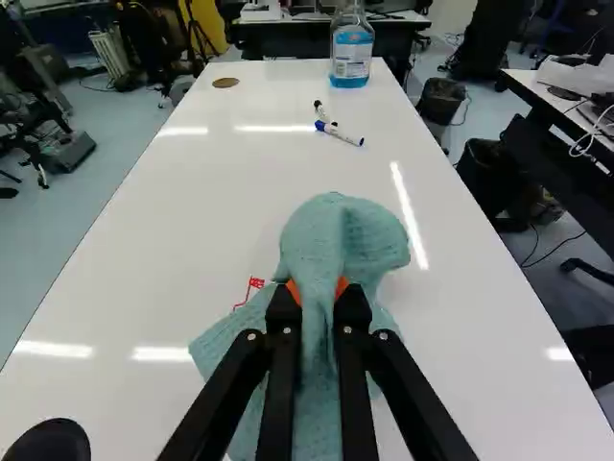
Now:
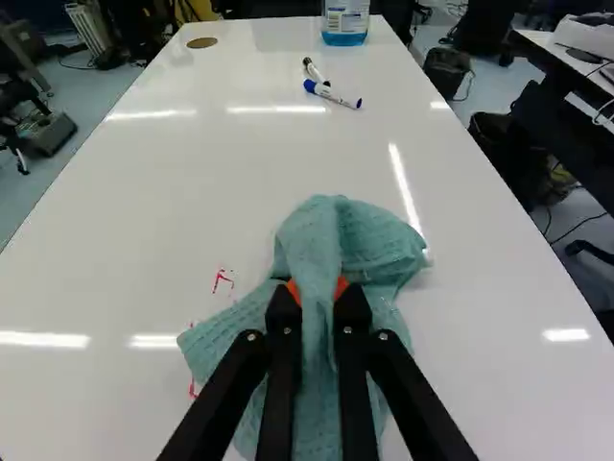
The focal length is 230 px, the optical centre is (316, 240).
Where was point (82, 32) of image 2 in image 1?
[103, 57]
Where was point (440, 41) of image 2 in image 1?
[439, 69]
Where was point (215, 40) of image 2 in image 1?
[237, 81]
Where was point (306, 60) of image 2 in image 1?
[316, 102]
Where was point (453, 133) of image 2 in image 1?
[440, 166]
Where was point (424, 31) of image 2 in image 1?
[423, 59]
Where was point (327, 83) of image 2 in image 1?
[335, 123]
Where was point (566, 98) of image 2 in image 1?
[550, 129]
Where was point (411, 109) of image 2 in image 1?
[405, 146]
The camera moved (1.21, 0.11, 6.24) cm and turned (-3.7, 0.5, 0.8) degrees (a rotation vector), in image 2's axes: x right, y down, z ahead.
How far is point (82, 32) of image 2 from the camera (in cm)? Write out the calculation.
Match in image 1: (103, 57)
Lens distortion: too large to triangulate
Depth by eye ≈ 222.1 cm
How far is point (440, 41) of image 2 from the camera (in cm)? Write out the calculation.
Match in image 1: (439, 69)
Lens distortion: small
With the camera's turn undone = (439, 69) rotated by (3.7, -0.5, -0.8) degrees = (440, 44)
Parallax in y = 44 - 41 = 3 px, too small to triangulate
Depth by eye ≈ 282.0 cm
